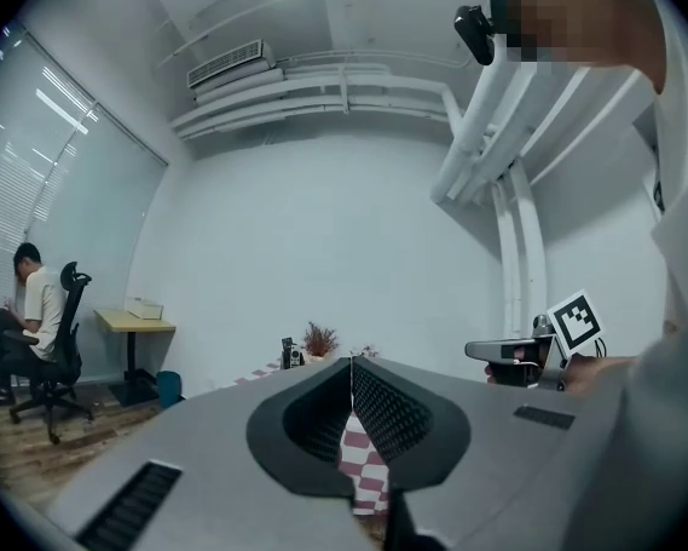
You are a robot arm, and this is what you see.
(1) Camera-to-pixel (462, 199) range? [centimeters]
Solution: Roughly 115 centimeters
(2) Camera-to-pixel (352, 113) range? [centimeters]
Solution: Roughly 152 centimeters
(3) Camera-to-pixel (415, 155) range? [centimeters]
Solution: Roughly 132 centimeters
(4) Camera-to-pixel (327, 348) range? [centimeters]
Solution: Roughly 104 centimeters
